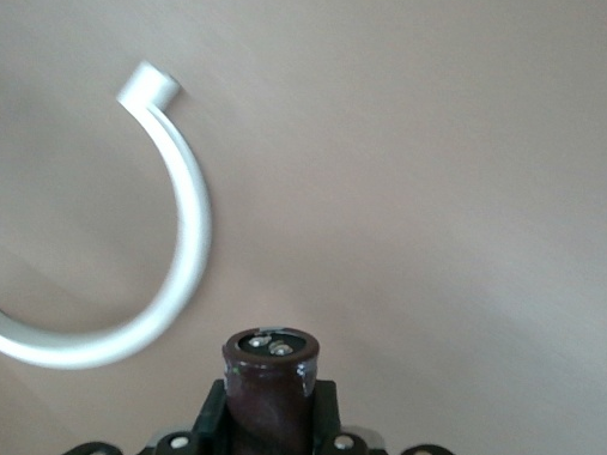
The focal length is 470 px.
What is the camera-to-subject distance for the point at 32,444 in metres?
0.286

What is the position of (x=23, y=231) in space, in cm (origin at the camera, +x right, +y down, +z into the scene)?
(-16.3, 0.3, 26.8)

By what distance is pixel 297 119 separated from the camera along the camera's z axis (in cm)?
25.8

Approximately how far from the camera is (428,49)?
252 mm

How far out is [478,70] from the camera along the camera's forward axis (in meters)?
0.253

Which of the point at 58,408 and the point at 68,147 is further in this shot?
the point at 58,408

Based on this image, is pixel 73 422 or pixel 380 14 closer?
pixel 380 14

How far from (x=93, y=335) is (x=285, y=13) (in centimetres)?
21.4

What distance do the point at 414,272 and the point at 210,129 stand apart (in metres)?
0.141

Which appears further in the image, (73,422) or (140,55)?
(73,422)

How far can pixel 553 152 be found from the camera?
25.8cm

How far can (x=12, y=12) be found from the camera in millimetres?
253

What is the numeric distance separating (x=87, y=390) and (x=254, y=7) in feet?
0.803

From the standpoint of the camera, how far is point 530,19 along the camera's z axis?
250 millimetres

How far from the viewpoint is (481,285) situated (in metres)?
0.269

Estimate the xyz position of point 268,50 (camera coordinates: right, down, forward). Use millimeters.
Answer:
(-19, -95, 253)

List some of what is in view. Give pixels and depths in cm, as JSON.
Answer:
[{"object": "dark brown electrolytic capacitor", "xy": [271, 399], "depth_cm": 13.2}]
